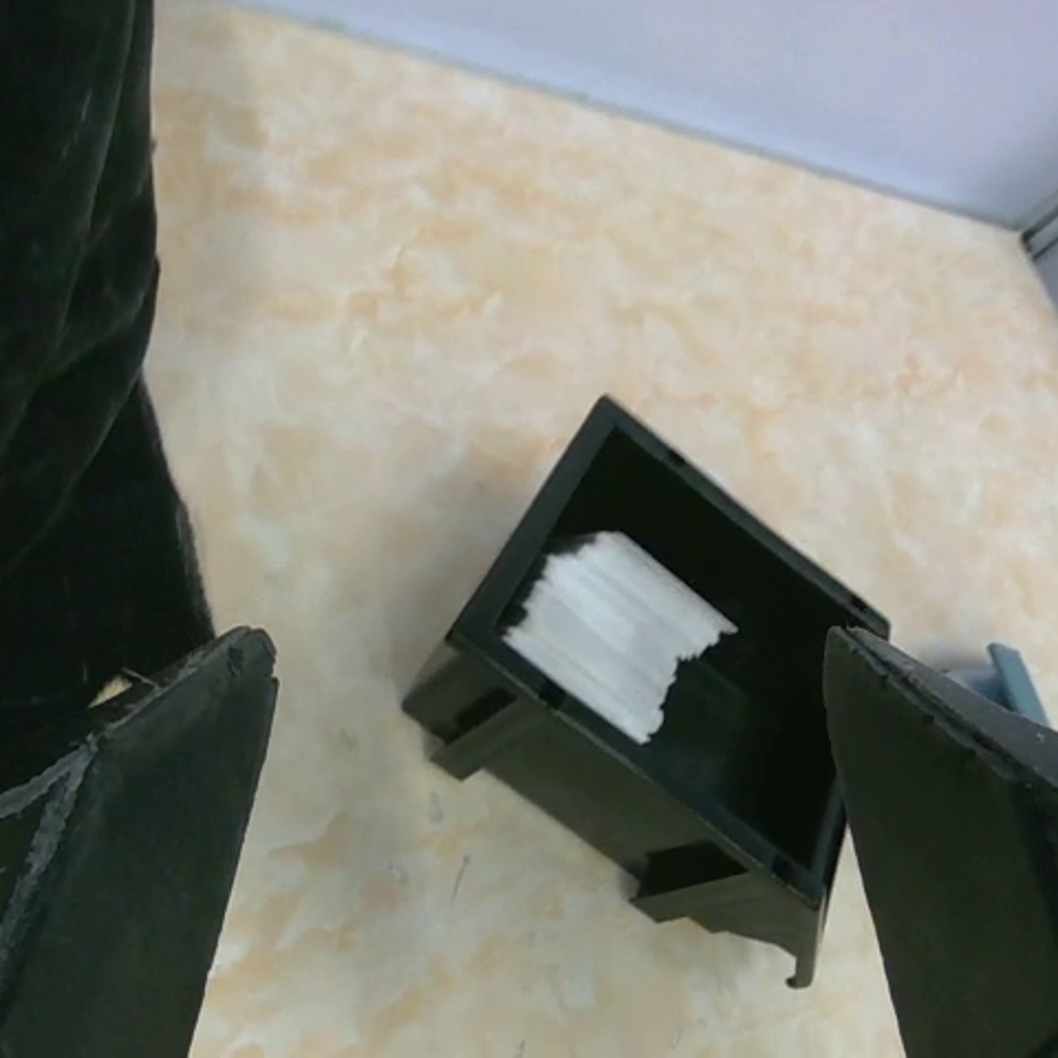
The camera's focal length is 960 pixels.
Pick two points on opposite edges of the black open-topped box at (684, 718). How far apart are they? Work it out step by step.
True span ~ 12.9 cm
Edge pixels: (593, 845), (802, 556)
Span in the image = sqrt((802 - 593)**2 + (845 - 556)**2) = 357 px
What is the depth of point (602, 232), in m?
0.516
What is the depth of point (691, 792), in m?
0.282
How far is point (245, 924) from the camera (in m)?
0.281
